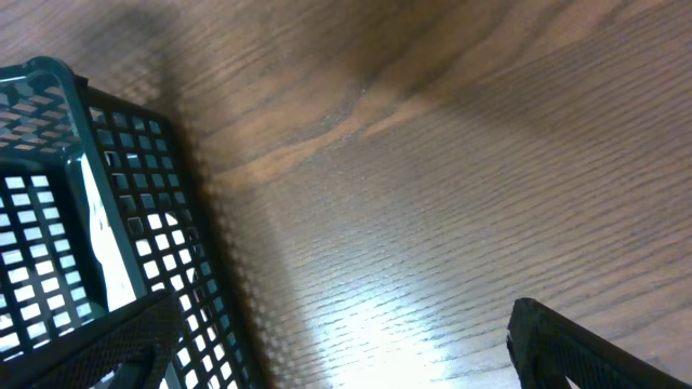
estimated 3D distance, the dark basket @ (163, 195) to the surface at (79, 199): 106mm
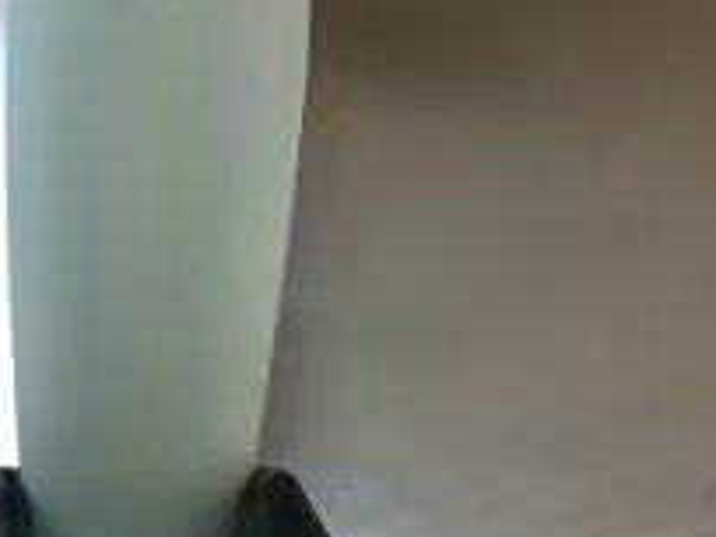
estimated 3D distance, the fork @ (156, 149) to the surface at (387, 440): 125mm
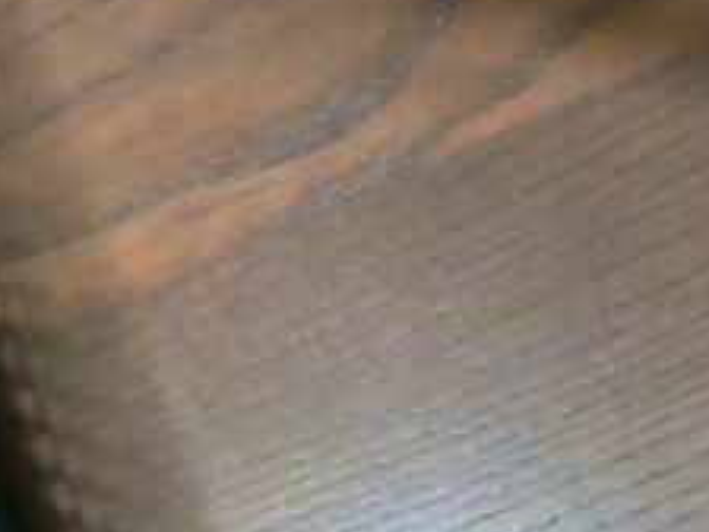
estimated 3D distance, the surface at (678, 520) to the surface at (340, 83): 118mm
